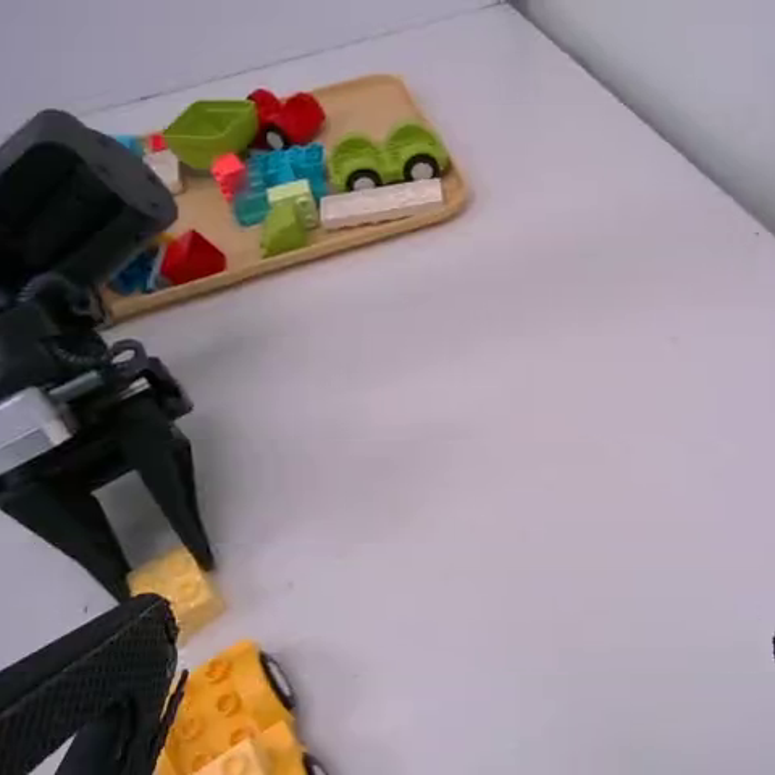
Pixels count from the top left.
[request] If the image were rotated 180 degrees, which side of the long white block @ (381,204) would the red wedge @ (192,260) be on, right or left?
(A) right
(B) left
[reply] A
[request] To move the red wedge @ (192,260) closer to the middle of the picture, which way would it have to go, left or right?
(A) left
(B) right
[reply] B
